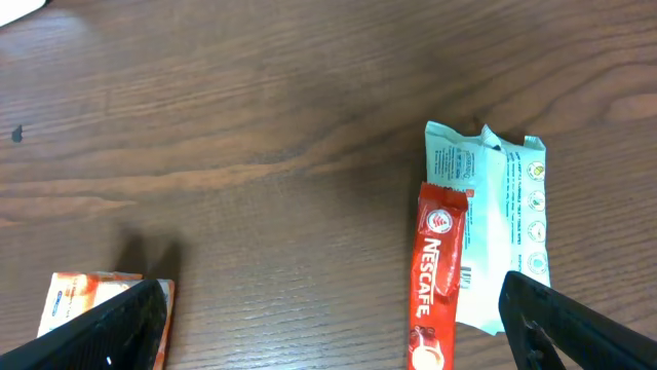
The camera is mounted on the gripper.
**Need to know if the red Nescafe stick near x=436, y=278 is further from the camera than point x=370, y=236.**
no

**So how far away from us is the white sachet near x=504, y=206 in this picture? Round it.**
21 cm

**Out of point x=511, y=332 and point x=586, y=66, which one is the farther away?**
point x=586, y=66

**What depth would a depth sensor at the camera report for point x=150, y=278? Round it.**
25 cm

